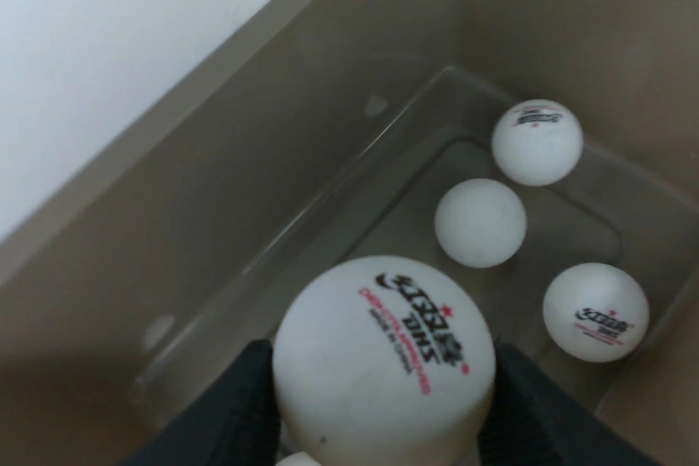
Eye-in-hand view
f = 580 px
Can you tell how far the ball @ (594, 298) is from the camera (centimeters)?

23.6 cm

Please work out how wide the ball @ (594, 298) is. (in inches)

1.6 in

